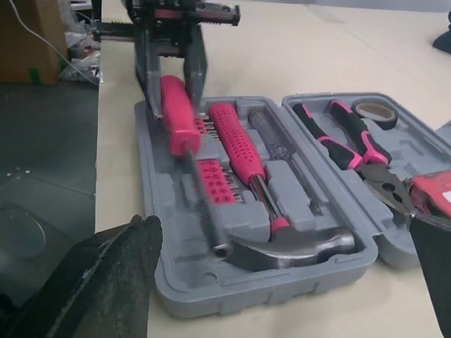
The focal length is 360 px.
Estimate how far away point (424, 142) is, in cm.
32.2
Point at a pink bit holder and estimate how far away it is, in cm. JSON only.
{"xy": [215, 180], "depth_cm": 23.6}
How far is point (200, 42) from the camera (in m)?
0.263
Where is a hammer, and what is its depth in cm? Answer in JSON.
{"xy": [290, 243], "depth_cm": 20.5}
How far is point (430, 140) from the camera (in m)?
0.317
